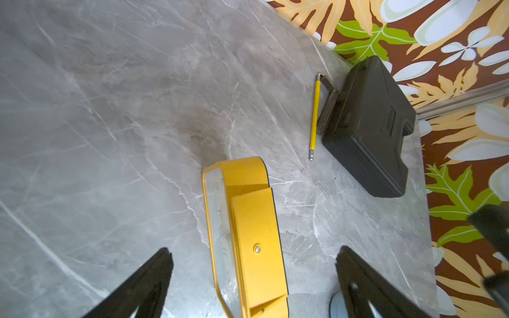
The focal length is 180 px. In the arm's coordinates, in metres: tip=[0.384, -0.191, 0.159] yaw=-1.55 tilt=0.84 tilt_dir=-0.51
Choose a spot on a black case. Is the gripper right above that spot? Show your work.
Black case: at (366, 129)
Spot straight below the gripper: (194, 226)
Error right in the image ~ 0.272 m
Error up in the image ~ 0.144 m
Image right, in the arm's axes = (cos(yaw), sin(yaw)) = (cos(-1.55), sin(-1.55)) = (0.021, -1.000)
Image up, in the arm's axes = (-sin(yaw), cos(yaw)) = (1.000, 0.021)
Move = error right * image right + error up * image up = 0.272 * (0.021, -1.000) + 0.144 * (1.000, 0.021) = (0.150, -0.269) m
Goal = tip + move = (0.384, -0.191) + (0.150, -0.269) = (0.534, -0.460) m
Length of the move = sqrt(0.150**2 + (-0.269)**2) = 0.308 m
Lined up (within 0.02 m)? 0.308 >= 0.02, so no
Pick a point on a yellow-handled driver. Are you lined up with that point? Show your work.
Yellow-handled driver: at (314, 115)
Spot straight below the gripper: (194, 226)
Error right in the image ~ 0.211 m
Error up in the image ~ 0.180 m
Image right, in the arm's axes = (cos(yaw), sin(yaw)) = (cos(-1.55), sin(-1.55)) = (0.021, -1.000)
Image up, in the arm's axes = (-sin(yaw), cos(yaw)) = (1.000, 0.021)
Move = error right * image right + error up * image up = 0.211 * (0.021, -1.000) + 0.180 * (1.000, 0.021) = (0.184, -0.207) m
Goal = tip + move = (0.384, -0.191) + (0.184, -0.207) = (0.568, -0.398) m
Length of the move = sqrt(0.184**2 + (-0.207)**2) = 0.277 m
Lined up (within 0.02 m)? 0.277 >= 0.02, so no
